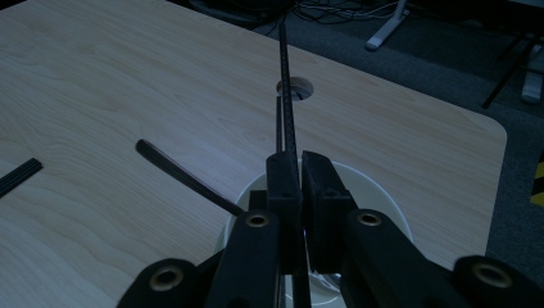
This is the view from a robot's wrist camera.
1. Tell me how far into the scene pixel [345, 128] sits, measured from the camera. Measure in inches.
Its depth is about 13.0 inches.
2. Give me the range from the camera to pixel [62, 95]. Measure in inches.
Roughly 14.3 inches.
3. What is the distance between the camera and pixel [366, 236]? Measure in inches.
Pixel [366, 236] sits about 2.5 inches away.
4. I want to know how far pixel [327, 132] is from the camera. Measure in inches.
I'd estimate 12.8 inches.
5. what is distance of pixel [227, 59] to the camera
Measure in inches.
It's 16.2 inches away.
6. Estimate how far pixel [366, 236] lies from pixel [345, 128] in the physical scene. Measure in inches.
Just about 11.0 inches.
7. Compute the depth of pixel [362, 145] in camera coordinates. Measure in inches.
Somewhere near 12.4 inches.
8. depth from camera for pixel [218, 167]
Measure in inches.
Its depth is about 11.6 inches.
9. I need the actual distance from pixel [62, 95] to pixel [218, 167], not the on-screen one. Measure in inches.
Looks like 9.7 inches.
